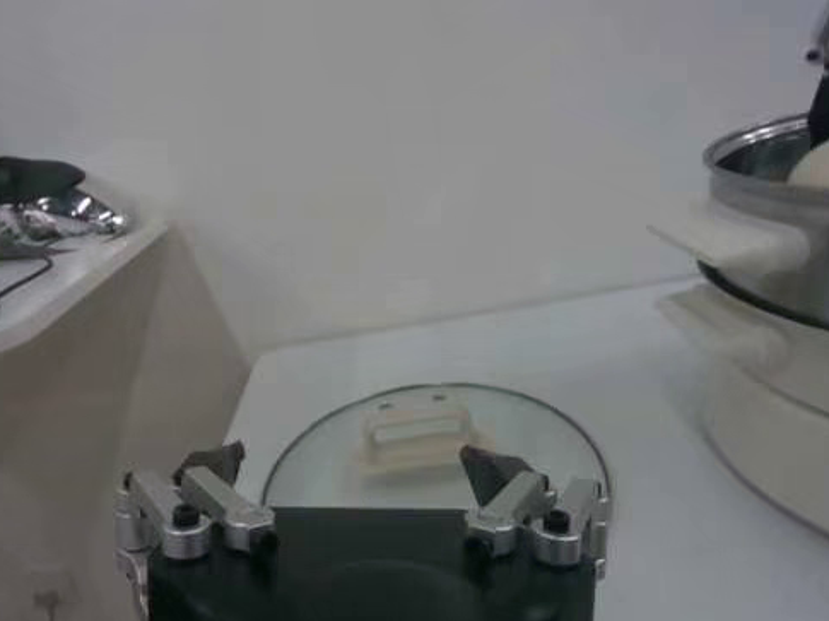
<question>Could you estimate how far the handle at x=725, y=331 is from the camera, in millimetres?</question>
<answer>~342 millimetres</answer>
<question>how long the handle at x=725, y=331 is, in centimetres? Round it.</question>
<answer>~8 centimetres</answer>
